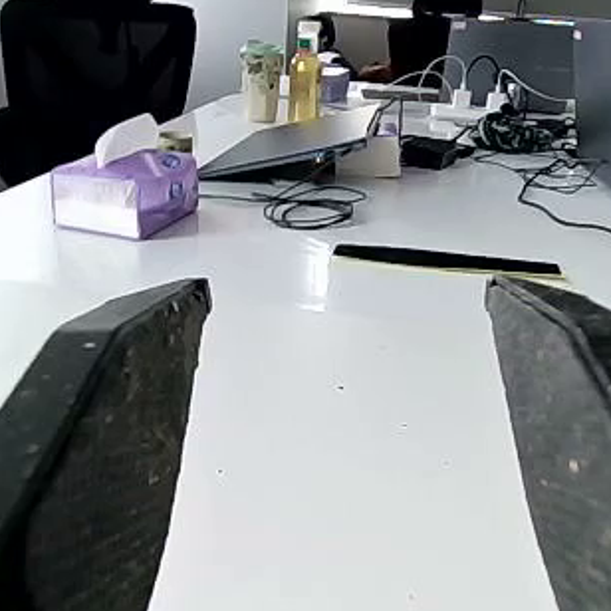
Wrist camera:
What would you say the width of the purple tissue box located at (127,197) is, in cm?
7.9cm
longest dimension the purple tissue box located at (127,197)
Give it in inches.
5.6in
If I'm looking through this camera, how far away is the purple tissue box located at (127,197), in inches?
22.4in
